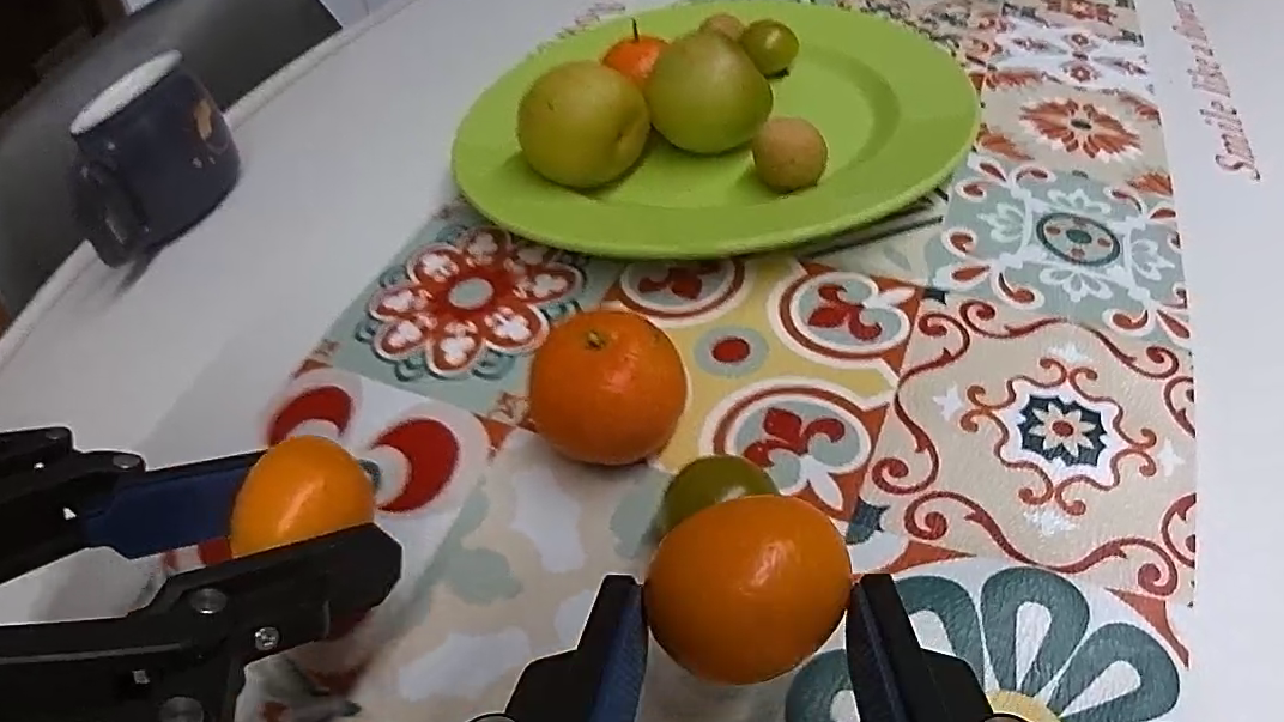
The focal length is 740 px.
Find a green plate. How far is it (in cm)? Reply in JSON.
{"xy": [891, 104], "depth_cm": 29.5}
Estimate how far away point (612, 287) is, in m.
0.246
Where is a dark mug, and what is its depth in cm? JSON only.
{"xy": [159, 164], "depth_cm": 28.0}
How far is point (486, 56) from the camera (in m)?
0.398
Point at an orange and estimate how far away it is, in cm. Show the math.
Pixel: (745, 586)
Opposite edges: (708, 508), (788, 670)
Size in the image = √((788 - 708)² + (670 - 508)²) = 181 px
Physical size ≈ 2.9 cm
Distance from the camera = focal length × physical size / size in the image = 740 × 2.9 / 181 = 11.9 cm
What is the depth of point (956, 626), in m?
0.162
